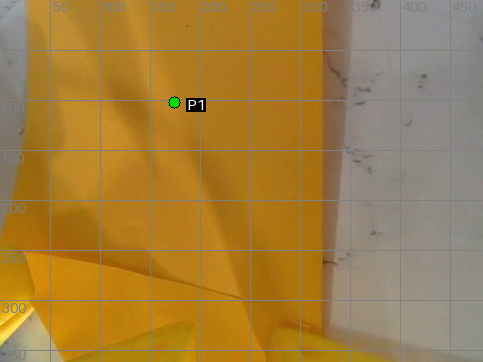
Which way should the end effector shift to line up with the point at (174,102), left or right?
Left.

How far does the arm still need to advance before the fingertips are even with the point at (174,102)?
3.3 cm.

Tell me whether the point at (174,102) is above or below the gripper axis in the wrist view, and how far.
Up 4.3 cm.

